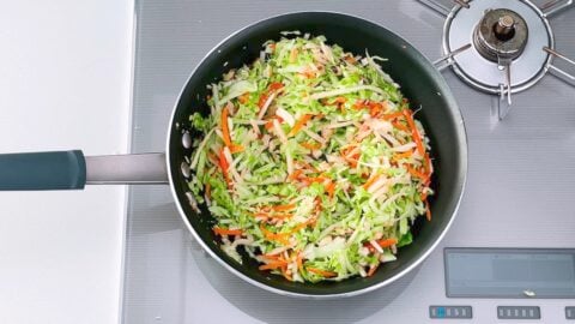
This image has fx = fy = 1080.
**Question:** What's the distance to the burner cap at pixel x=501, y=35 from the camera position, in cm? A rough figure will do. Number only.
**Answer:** 98

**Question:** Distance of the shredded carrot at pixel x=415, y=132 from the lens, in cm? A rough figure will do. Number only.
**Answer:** 96

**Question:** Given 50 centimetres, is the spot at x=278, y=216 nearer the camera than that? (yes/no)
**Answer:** No.

